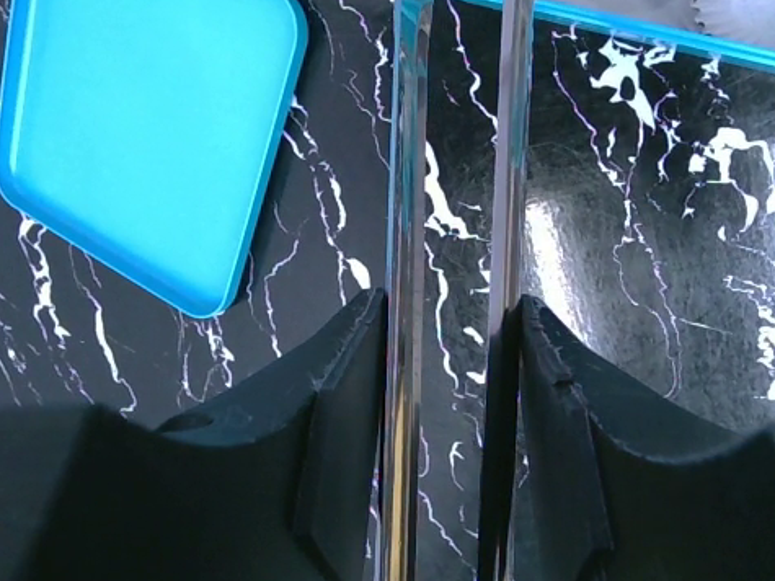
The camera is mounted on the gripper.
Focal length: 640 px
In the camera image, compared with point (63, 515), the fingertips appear higher.
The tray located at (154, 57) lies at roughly 33.9 centimetres from the camera.
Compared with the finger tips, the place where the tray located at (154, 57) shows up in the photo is higher.
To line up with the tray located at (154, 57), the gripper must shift left.
